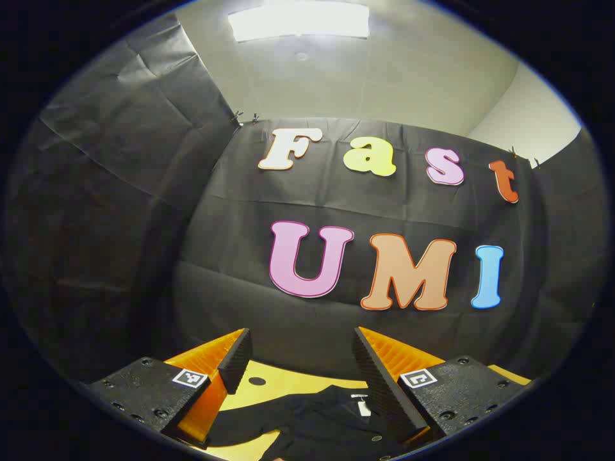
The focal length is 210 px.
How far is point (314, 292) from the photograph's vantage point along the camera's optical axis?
26.60 inches

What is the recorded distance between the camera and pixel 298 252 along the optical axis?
73.3 centimetres

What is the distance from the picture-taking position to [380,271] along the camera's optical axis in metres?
0.646

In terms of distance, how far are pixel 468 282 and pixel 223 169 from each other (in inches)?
49.40

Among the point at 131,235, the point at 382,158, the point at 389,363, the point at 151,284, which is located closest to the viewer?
the point at 389,363

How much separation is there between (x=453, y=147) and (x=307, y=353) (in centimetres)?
123.6

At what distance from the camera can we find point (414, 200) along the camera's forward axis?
710mm

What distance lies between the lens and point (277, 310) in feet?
2.201

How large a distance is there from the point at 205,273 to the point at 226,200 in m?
0.380

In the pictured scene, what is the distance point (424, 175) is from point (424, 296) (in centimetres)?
55.4

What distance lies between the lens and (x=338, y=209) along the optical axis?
0.757 metres

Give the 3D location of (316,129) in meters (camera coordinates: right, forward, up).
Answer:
(0.047, 0.937, 0.601)

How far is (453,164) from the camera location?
722 millimetres

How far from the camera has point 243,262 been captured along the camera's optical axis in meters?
0.757

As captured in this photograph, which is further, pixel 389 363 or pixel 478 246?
pixel 478 246

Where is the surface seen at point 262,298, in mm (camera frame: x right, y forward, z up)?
(-165, 694, -285)

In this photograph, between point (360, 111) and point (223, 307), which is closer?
point (223, 307)
